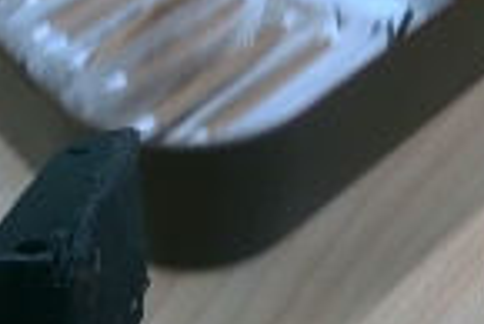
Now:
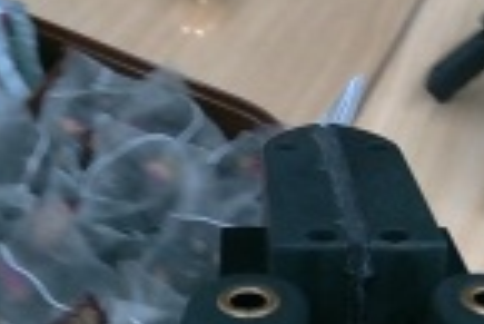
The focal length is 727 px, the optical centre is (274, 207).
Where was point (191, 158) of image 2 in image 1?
out of view
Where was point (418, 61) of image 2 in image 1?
out of view
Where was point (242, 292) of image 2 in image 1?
on the gripper
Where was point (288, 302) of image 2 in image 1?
on the gripper
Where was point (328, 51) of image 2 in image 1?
out of view
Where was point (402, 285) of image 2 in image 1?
on the gripper
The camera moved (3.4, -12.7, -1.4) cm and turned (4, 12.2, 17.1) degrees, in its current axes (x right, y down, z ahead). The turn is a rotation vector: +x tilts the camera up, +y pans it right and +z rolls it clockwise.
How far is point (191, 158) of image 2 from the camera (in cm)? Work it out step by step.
Same point in image 1: out of view, so can't triangulate
Depth by eye: about 28.0 cm
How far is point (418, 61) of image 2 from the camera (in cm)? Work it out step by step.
Same point in image 1: out of view, so can't triangulate
Depth by eye: about 41.5 cm
